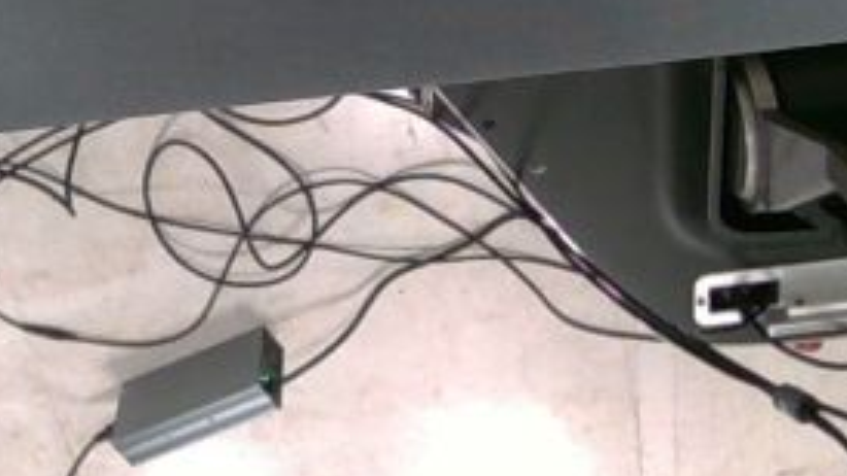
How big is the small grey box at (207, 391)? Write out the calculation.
Real span ≈ 23.3 cm
Edges: (114, 430), (282, 361)
Span in pixels = √((282 - 114)² + (430 - 361)²) = 182 px
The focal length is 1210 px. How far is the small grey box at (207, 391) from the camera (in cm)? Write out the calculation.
Depth = focal length · real span / span in pixels = 1210 · 23.3 / 182 = 154.9 cm
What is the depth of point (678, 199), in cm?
98.3
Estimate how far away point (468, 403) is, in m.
1.61
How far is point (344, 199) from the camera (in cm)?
141.5
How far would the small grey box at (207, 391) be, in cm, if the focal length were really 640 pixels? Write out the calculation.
Depth = focal length · real span / span in pixels = 640 · 23.3 / 182 = 81.9 cm
